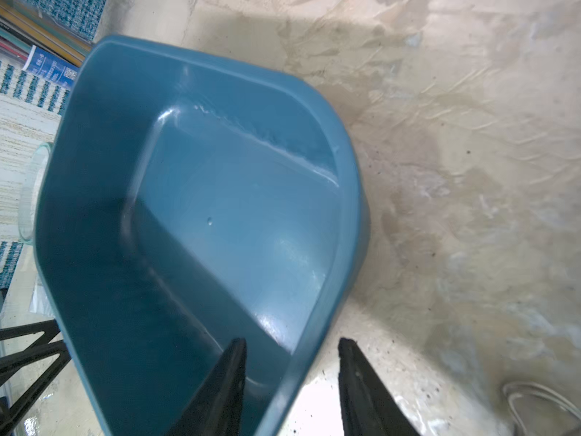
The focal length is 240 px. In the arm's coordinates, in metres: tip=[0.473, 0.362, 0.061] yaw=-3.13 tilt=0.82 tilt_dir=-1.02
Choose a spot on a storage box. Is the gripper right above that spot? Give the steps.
Storage box: pixel (212, 189)
Where the gripper would land: (294, 355)
Gap right in the image ≈ -0.094 m
Gap up in the image ≈ 0.088 m
Image right, in the arm's axes = (cos(yaw), sin(yaw)) = (cos(-3.13), sin(-3.13)) = (-1.000, -0.012)
Image up, in the arm's axes = (-sin(yaw), cos(yaw)) = (0.012, -1.000)
Move = gap right · image right + gap up · image up = -0.094 · (-1.000, -0.012) + 0.088 · (0.012, -1.000) = (0.095, -0.087) m
Goal = tip + move = (0.473, 0.362) + (0.095, -0.087) = (0.568, 0.275) m
Distance to move = √(0.095² + (-0.087)²) = 0.129 m
Lined up (within 0.02 m)? 0.129 ≥ 0.02, so no
